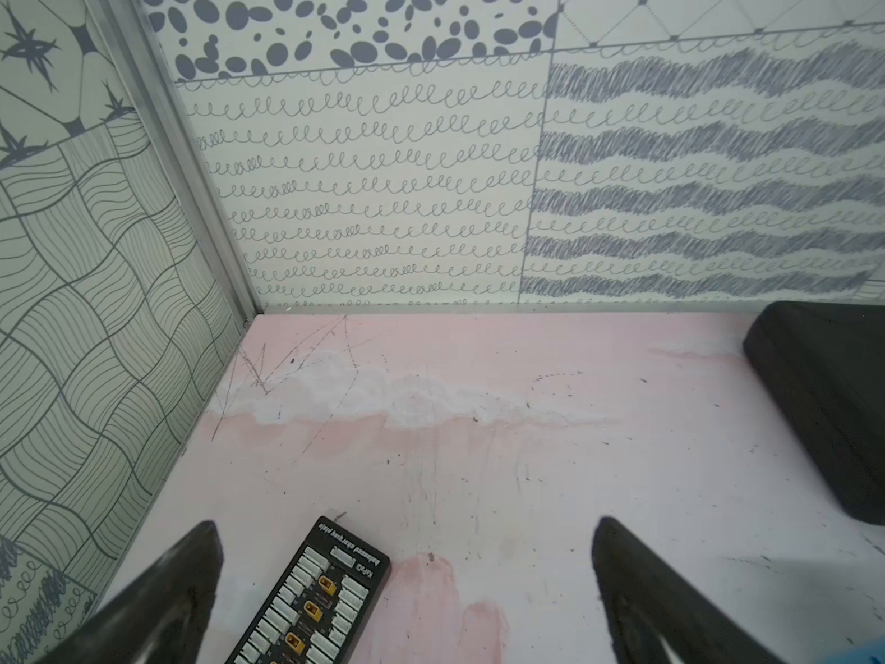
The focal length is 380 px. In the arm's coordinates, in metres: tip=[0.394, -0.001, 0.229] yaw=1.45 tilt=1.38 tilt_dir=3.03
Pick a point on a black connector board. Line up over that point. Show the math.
Black connector board: at (308, 623)
Where the gripper would land: below the image
Gap right in the image: about -0.086 m
Gap up in the image: about 0.042 m
Image right, in the arm's axes = (cos(yaw), sin(yaw)) = (cos(1.45), sin(1.45)) = (0.121, 0.993)
Image up, in the arm's axes = (-sin(yaw), cos(yaw)) = (-0.993, 0.121)
Move = gap right * image right + gap up * image up = -0.086 * (0.121, 0.993) + 0.042 * (-0.993, 0.121) = (-0.052, -0.080) m
Target = tip + move = (0.394, -0.001) + (-0.052, -0.080) = (0.342, -0.081) m
Length of the move = sqrt((-0.052)^2 + (-0.080)^2) = 0.095 m
Lined up before moving (within 0.02 m)? 0.095 >= 0.02, so no
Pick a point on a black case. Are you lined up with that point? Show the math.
Black case: at (853, 368)
Where the gripper would land: below the image
Gap right in the image: about 0.353 m
Gap up in the image: about 0.177 m
Image right, in the arm's axes = (cos(yaw), sin(yaw)) = (cos(1.45), sin(1.45)) = (0.121, 0.993)
Image up, in the arm's axes = (-sin(yaw), cos(yaw)) = (-0.993, 0.121)
Move = gap right * image right + gap up * image up = 0.353 * (0.121, 0.993) + 0.177 * (-0.993, 0.121) = (-0.133, 0.372) m
Target = tip + move = (0.394, -0.001) + (-0.133, 0.372) = (0.261, 0.371) m
Length of the move = sqrt((-0.133)^2 + 0.372^2) = 0.395 m
Lined up (within 0.02 m)? 0.395 >= 0.02, so no
